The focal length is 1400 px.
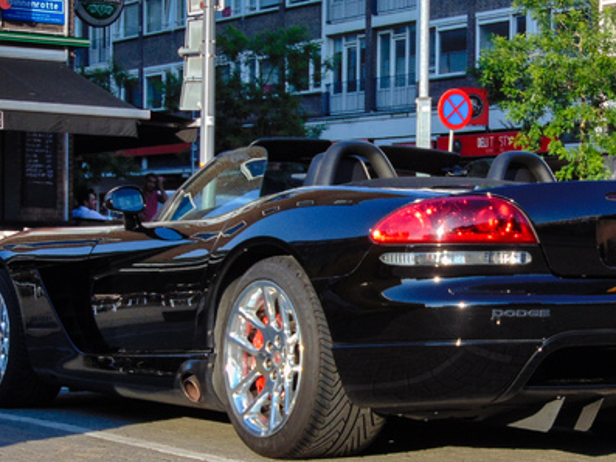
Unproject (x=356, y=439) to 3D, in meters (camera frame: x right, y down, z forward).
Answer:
(0.18, 0.79, 5.30)

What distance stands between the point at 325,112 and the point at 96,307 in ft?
131

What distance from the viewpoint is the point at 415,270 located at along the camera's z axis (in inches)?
190

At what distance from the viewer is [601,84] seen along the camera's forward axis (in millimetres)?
30062

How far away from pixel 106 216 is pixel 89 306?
64.7ft

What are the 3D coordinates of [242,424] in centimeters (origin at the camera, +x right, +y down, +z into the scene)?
(-26, 76, 551)

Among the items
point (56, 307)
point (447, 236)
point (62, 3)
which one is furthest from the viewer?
point (62, 3)

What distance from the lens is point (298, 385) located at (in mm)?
5162

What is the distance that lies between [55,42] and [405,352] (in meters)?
18.1

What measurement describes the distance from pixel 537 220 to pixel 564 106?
1055 inches

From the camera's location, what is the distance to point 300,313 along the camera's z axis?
516cm

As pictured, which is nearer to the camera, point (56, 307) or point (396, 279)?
point (396, 279)

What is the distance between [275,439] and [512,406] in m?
0.94

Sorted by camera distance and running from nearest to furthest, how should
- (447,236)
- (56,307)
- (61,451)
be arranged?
(447,236)
(61,451)
(56,307)

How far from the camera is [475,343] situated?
473 centimetres

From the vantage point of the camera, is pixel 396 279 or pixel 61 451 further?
pixel 61 451

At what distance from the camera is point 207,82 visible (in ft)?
53.6

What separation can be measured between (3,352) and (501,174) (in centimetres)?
291

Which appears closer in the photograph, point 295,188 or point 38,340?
point 295,188

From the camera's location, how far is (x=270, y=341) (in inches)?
212

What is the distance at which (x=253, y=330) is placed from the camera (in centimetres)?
551

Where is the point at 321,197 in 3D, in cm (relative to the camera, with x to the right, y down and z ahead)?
(5, -13, 535)

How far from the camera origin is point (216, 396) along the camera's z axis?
18.8ft
